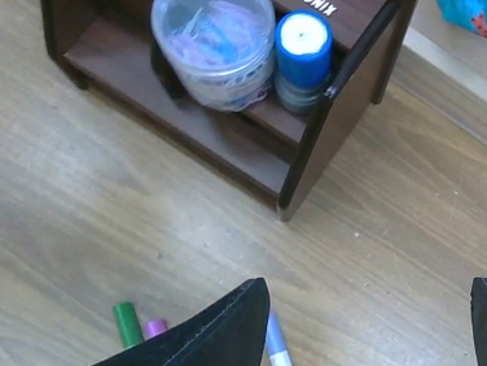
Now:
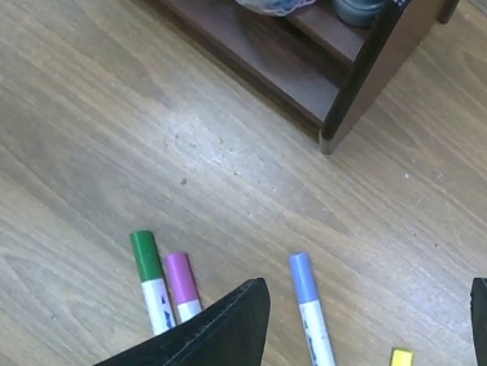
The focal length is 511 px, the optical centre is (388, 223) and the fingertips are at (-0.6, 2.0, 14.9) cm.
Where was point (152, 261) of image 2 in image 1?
[133, 329]
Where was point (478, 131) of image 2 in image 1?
[415, 191]
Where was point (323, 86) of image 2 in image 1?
[276, 164]
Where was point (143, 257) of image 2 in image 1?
[125, 326]
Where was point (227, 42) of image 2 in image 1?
[192, 134]
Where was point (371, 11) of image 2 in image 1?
[309, 102]
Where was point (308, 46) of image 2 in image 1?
[262, 133]
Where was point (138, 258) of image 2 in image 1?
[120, 328]
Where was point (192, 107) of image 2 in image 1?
[164, 191]
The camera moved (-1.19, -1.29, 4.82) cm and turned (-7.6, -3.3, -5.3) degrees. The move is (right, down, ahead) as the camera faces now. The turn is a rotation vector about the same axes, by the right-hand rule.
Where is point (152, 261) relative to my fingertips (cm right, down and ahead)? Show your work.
In image 1: (133, 329)
Lens distortion: small
Without the rotation = (133, 329) rotated by (7.6, 3.3, 5.3) degrees = (167, 237)
Disparity in y = 237 − 261 = -24 px
Pixels from centre = 237 − 223 = 14 px
Depth = (focal length × move down − pixels from centre × move ahead) ÷ disparity = (511 × (-1.29) − 14 × 4.82) ÷ (-24) = (-659.19 − 67.48) ÷ (-24) = -726.67 ÷ (-24) = 30.3 cm
Right of the camera ≈ -14.1 cm
Down from the camera ≈ 2.3 cm
From the fingertips = (right, down, depth) − fingertips = (-14.1, 2.3, 30.3) − (-0.6, 2.0, 14.9) = (-13.5, 0.3, 15.4) cm
Would closing now pinch that exact spot? no
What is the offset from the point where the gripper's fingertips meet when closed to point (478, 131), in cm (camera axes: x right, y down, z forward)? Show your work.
In image 1: (415, 191)
Lens distortion: small
Without the rotation = (415, 191) rotated by (7.6, 3.3, 5.3) degrees = (451, 126)
Disparity in x = 451 − 478 = -27 px
Pixels from centre = 451 − 388 = 63 px
Depth = (focal length × move right − pixels from centre × move ahead) ÷ disparity = (511 × (-1.19) − 63 × 4.82) ÷ (-27) = (-608.09 − 303.66) ÷ (-27) = -911.75 ÷ (-27) = 33.8 cm
Right of the camera = (x − centre x) × depth ÷ focal length = (478 − 388) × 33.8 ÷ 511 = 6.0 cm
Down from the camera = (y − centre y) × depth ÷ focal length = (131 − 223) × 33.8 ÷ 511 = -6.1 cm
From the fingertips = (right, down, depth) − fingertips = (6.0, -6.1, 33.8) − (-0.6, 2.0, 14.9) = (6.6, -8.1, 18.9) cm
Would closing now pinch that exact spot? no
